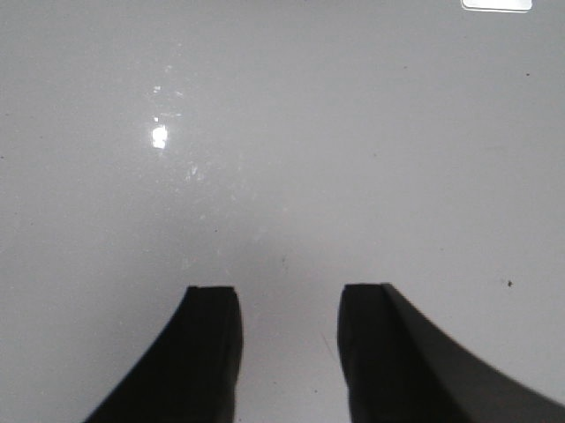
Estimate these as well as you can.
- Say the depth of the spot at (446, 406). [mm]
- ~69 mm.
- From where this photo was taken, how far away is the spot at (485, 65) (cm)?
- ~35.6 cm.
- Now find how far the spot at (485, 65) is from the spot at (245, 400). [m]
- ~0.311 m.
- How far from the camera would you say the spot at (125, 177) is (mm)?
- ~314 mm.
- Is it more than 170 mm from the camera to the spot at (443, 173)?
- Yes.
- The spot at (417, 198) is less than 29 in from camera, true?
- Yes.
